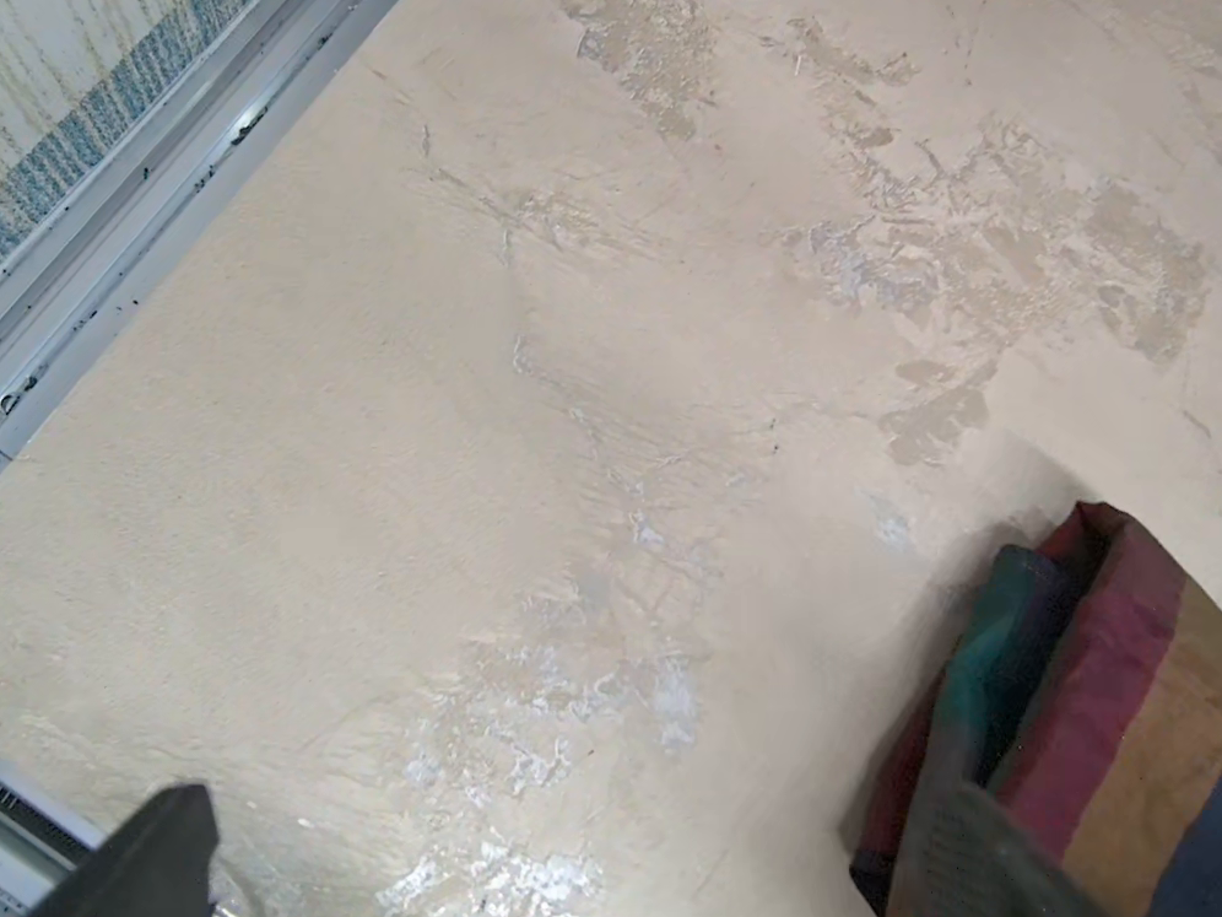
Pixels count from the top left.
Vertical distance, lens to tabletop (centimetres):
35
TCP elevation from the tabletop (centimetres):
24
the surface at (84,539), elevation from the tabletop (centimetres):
0
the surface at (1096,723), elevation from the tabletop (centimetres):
6
